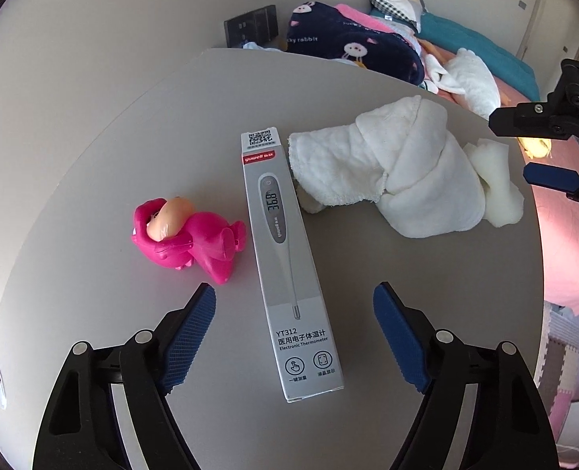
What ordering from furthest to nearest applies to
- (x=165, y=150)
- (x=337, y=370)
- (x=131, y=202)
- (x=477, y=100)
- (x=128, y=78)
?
(x=477, y=100)
(x=128, y=78)
(x=165, y=150)
(x=131, y=202)
(x=337, y=370)

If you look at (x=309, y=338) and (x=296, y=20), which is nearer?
(x=309, y=338)

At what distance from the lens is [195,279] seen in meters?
0.139

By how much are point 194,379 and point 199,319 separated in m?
0.051

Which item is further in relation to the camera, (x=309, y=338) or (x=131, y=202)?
(x=131, y=202)

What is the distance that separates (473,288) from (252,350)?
0.148 metres

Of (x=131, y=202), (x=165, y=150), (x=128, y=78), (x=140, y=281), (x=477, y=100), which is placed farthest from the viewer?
(x=477, y=100)

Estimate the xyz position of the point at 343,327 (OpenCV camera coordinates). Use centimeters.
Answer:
(3.0, 5.1, 12.6)

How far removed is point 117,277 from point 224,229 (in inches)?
3.85

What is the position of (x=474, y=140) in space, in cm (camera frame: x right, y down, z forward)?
(20.3, -10.3, 19.7)

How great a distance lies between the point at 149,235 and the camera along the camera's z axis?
0.115m

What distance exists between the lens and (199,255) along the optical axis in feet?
0.394

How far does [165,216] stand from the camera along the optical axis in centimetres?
11.5

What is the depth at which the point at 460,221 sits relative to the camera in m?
0.114

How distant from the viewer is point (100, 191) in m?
0.175

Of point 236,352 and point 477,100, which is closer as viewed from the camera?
point 236,352

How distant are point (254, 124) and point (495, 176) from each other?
19.0 centimetres

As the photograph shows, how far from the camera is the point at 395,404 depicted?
0.104 meters

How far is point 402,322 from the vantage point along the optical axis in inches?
3.18

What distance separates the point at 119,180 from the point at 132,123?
0.091 metres

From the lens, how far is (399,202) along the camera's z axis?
0.121 m

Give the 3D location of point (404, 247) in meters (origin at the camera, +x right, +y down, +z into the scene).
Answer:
(0.074, 0.008, 0.146)

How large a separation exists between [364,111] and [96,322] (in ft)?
0.950
